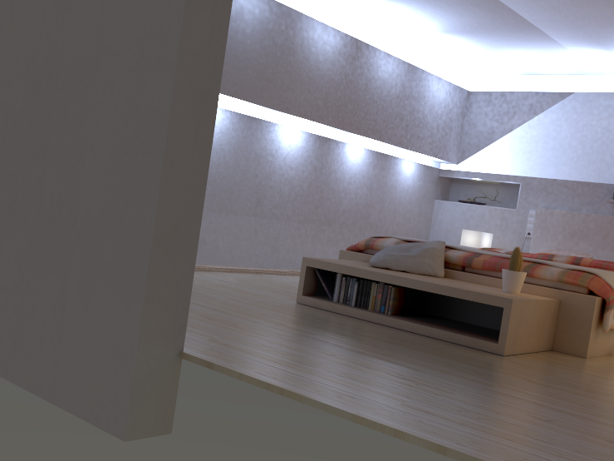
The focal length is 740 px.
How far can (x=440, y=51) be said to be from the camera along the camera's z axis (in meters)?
7.38

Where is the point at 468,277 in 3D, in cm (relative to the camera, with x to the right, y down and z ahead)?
(104, 30, 471)

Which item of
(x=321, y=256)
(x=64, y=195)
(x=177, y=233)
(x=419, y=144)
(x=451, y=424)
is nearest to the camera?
(x=451, y=424)

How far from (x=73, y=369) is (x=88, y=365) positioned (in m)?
0.10

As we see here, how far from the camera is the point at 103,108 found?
294 centimetres

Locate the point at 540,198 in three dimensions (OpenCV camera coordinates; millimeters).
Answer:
(2432, -334, 7601)

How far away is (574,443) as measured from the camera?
229cm

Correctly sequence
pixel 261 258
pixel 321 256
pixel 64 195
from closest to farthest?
1. pixel 64 195
2. pixel 261 258
3. pixel 321 256

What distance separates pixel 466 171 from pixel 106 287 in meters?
6.00

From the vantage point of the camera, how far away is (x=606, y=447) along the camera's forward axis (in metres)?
2.29

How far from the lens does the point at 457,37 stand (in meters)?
6.78

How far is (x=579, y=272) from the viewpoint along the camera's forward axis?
4.41 metres

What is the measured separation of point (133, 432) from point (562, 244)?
18.4 ft

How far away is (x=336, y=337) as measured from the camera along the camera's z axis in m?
3.68

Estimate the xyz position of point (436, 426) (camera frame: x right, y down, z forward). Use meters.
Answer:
(0.40, 0.61, 2.26)

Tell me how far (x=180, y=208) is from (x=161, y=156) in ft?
0.67

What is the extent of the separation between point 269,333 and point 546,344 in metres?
1.74

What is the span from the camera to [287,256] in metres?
6.70

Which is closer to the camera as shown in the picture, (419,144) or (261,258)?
(261,258)

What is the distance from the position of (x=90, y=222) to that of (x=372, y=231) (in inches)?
193

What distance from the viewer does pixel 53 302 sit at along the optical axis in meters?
3.07

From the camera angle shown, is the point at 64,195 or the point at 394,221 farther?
the point at 394,221

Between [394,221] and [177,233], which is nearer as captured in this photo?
[177,233]
